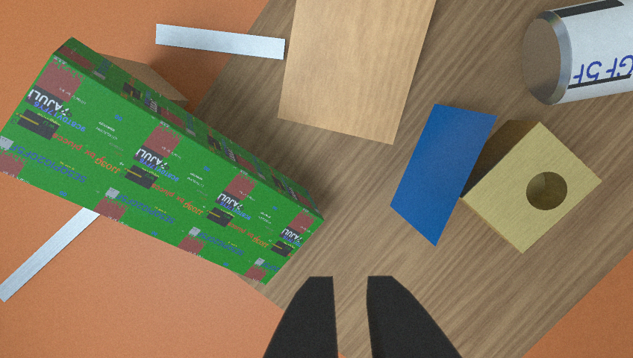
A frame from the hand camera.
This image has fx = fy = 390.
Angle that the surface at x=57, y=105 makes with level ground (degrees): 31
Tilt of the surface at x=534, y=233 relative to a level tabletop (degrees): 0
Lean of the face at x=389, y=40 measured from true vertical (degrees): 77
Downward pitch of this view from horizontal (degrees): 79
